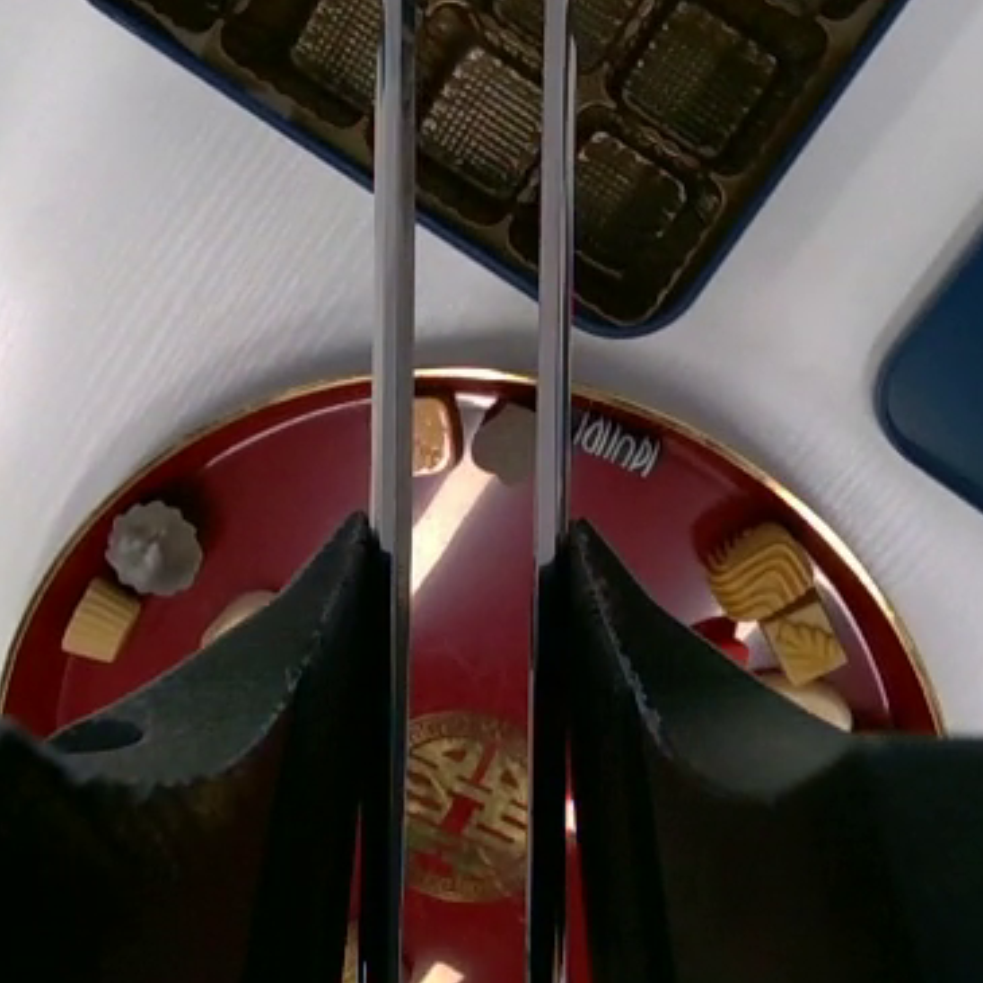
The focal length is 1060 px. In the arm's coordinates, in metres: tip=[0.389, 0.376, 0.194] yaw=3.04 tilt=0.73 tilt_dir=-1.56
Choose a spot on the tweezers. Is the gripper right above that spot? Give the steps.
Tweezers: pixel (391, 728)
Where the gripper would land: (532, 393)
Gap right in the picture ≈ -0.006 m
Gap up in the picture ≈ -0.017 m
Picture right, in the arm's axes = (cos(yaw), sin(yaw)) = (cos(3.04), sin(3.04)) = (-0.995, 0.101)
Picture up, in the arm's axes = (-sin(yaw), cos(yaw)) = (-0.101, -0.995)
Move = gap right × picture right + gap up × picture up = -0.006 × (-0.995, 0.101) + (-0.017) × (-0.101, -0.995) = (0.008, 0.016) m
Target = tip + move = (0.389, 0.376) + (0.008, 0.016) = (0.397, 0.392) m
Distance to move = √(0.008² + 0.016²) = 0.018 m
Lined up (within 0.02 m)? 0.018 < 0.02, so yes
